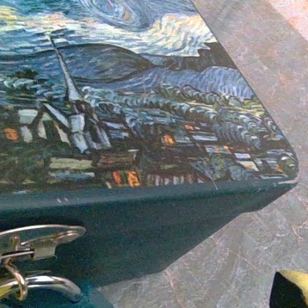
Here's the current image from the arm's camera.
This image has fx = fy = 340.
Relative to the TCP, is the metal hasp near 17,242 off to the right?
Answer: nope
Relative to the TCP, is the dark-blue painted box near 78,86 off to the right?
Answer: nope
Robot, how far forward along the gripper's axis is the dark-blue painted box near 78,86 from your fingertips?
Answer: 1.0 cm ahead.
